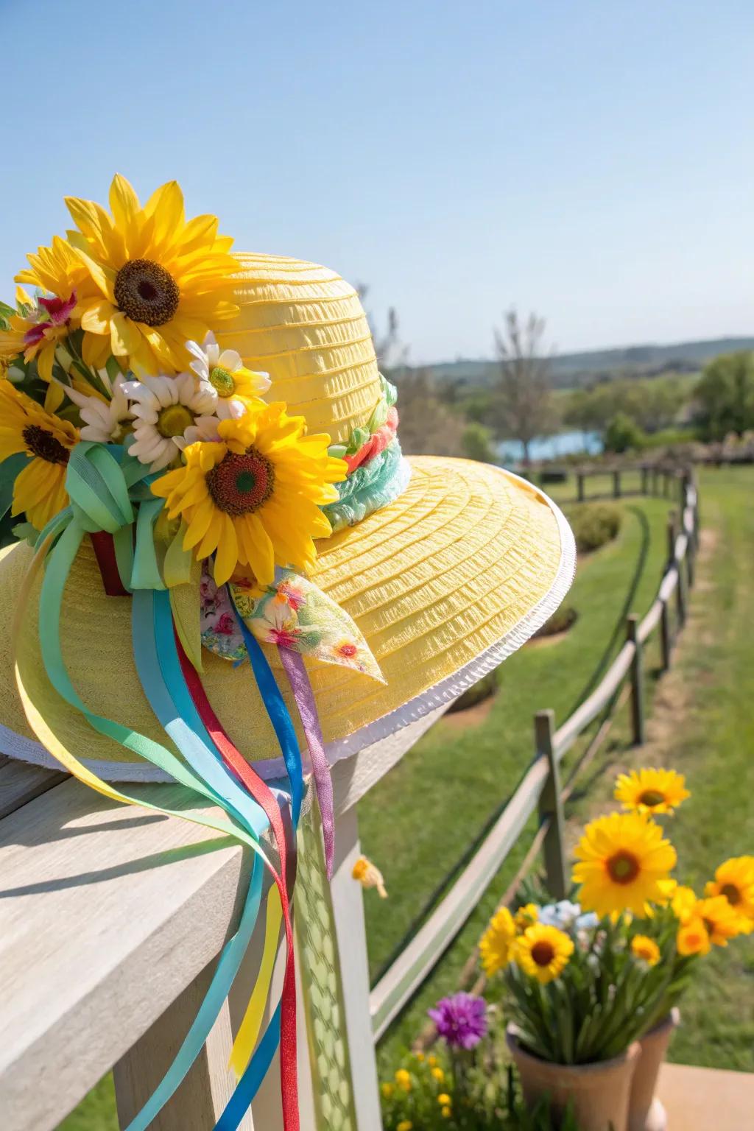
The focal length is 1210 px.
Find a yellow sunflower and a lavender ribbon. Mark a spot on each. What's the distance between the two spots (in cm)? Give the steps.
Yellow sunflower: pixel (146, 276), depth ≈ 76.2 cm
Lavender ribbon: pixel (312, 743), depth ≈ 75.7 cm
Difference across the image ≈ 31.2 cm
Depth difference = 76.2 - 75.7 = 0.5 cm
Distance = √(difference across the image² + depth difference²) = √(31.2² + 0.5²) = 31.2 cm
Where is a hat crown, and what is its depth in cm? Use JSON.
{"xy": [305, 341], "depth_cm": 82.2}
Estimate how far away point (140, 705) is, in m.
0.77
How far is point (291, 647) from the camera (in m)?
0.78
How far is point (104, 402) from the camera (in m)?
0.77
